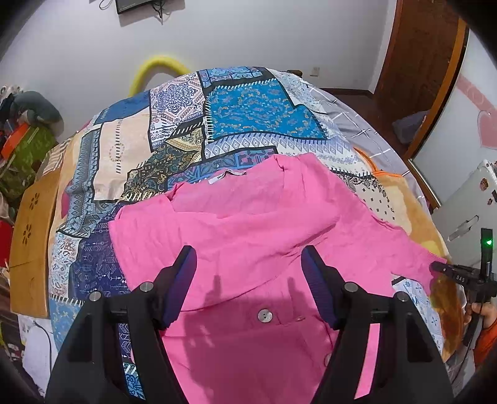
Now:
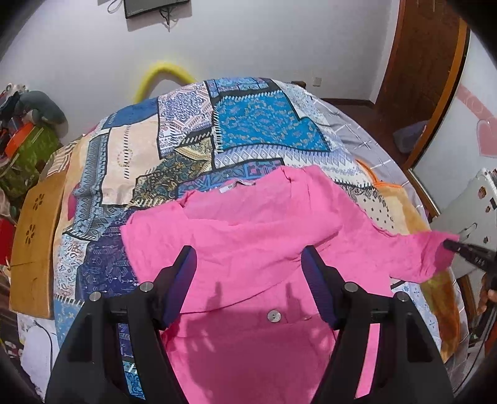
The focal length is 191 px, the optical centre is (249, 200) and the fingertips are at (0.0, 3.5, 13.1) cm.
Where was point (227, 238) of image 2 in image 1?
[216, 232]
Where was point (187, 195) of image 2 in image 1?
[176, 188]
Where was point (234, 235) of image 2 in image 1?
[223, 229]
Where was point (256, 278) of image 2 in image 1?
[250, 275]
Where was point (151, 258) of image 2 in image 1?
[137, 254]
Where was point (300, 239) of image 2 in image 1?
[294, 231]
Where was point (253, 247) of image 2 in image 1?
[244, 241]
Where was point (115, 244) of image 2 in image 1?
[105, 240]
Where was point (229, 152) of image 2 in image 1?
[220, 142]
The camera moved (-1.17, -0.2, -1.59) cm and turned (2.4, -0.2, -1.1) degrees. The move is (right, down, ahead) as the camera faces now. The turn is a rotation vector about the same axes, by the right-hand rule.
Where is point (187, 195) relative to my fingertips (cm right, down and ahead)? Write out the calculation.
Same point in image 1: (176, 188)
Lens distortion: too large to triangulate
Estimated depth: about 30.4 cm
Right of the camera: about -10.2 cm
Down from the camera: about -0.8 cm
Offset = (right, down, depth) - fingertips = (-10.2, -0.8, 30.4) - (0.0, 3.5, 13.1) = (-10.2, -4.3, 17.3) cm
Between the fingers? no
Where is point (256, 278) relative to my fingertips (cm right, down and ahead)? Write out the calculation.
Same point in image 1: (250, 275)
Lens distortion: small
With the camera's turn undone = (250, 275) rotated by (-2.4, 0.2, 1.1) degrees = (249, 284)
Shift in x = 249 - 256 = -7 px, too small to triangulate
Estimated depth: about 19.7 cm
Right of the camera: about 0.8 cm
Down from the camera: about 8.6 cm
Offset = (right, down, depth) - fingertips = (0.8, 8.6, 19.7) - (0.0, 3.5, 13.1) = (0.8, 5.1, 6.6) cm
Between the fingers? no
